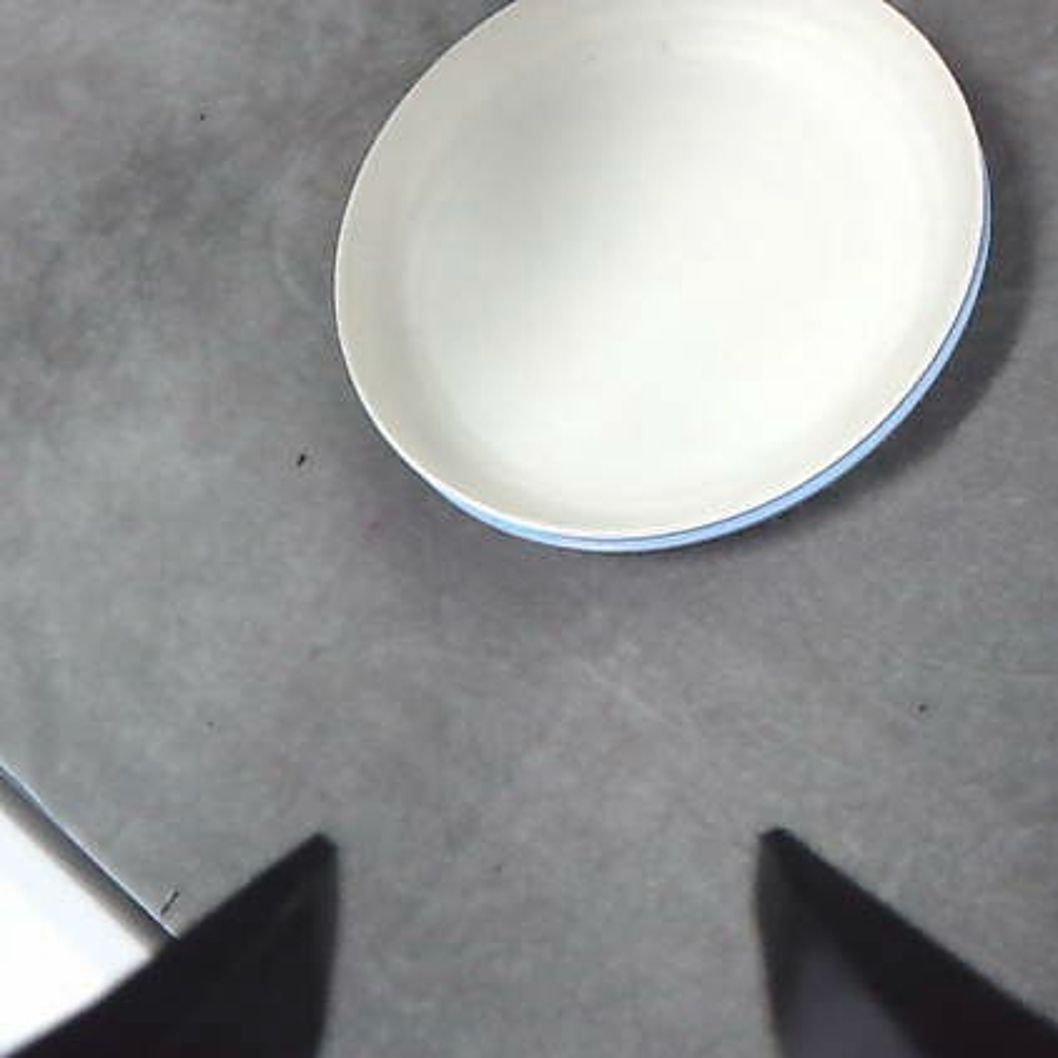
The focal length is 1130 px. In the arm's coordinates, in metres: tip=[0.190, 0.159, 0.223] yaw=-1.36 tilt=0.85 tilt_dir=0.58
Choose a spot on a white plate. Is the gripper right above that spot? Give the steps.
White plate: at (663, 244)
Going straight down, the gripper lands at: (831, 996)
Gap right in the picture ≈ -0.030 m
Gap up in the picture ≈ 0.236 m
Picture right, in the arm's axes = (cos(yaw), sin(yaw)) = (cos(-1.36), sin(-1.36)) = (0.209, -0.978)
Picture up, in the arm's axes = (-sin(yaw), cos(yaw)) = (0.978, 0.209)
Move = gap right × picture right + gap up × picture up = -0.030 × (0.209, -0.978) + 0.236 × (0.978, 0.209) = (0.225, 0.079) m
Target = tip + move = (0.190, 0.159) + (0.225, 0.079) = (0.415, 0.238) m
Length of the move = √(0.225² + 0.079²) = 0.238 m
Lined up (within 0.02 m)? 0.238 ≥ 0.02, so no
